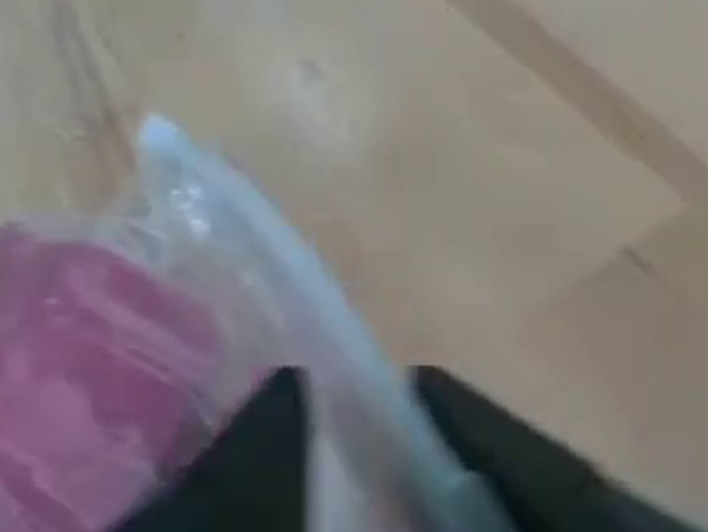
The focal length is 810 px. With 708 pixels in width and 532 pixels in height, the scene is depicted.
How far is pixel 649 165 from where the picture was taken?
0.17 m

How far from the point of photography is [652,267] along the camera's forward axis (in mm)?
157

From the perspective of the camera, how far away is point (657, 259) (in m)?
0.16

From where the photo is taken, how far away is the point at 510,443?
0.08m

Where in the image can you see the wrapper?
(316, 366)

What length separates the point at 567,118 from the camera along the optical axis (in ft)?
0.60

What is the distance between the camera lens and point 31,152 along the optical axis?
25.4cm

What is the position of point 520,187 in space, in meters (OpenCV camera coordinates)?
(0.035, -0.017, 0.178)

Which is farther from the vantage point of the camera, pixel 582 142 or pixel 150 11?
pixel 150 11

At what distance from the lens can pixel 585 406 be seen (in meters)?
0.15

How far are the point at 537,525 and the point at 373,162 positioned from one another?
5.50 inches

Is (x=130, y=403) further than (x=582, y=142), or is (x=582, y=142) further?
(x=582, y=142)

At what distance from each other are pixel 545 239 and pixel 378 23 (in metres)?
0.09

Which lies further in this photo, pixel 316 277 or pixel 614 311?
pixel 316 277

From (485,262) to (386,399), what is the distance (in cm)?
3.7

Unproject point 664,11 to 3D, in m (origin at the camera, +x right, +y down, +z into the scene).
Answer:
(0.070, -0.058, 0.190)

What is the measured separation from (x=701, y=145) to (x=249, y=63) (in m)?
0.13

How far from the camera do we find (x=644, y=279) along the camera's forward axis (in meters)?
0.16
